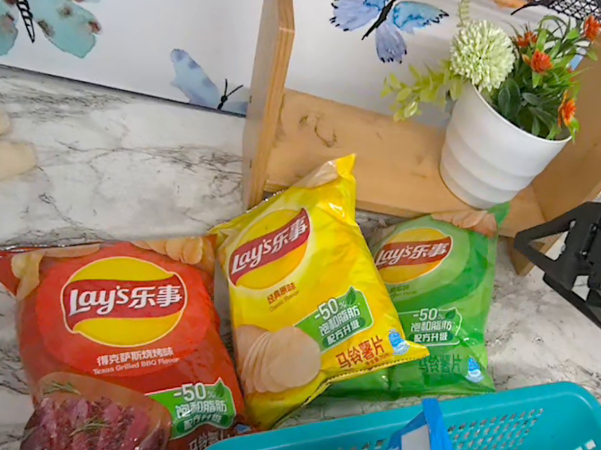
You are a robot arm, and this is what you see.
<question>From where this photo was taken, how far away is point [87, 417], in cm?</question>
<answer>37.2</answer>
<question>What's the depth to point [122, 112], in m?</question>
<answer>0.657</answer>
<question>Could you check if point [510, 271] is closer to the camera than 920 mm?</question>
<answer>Yes.</answer>
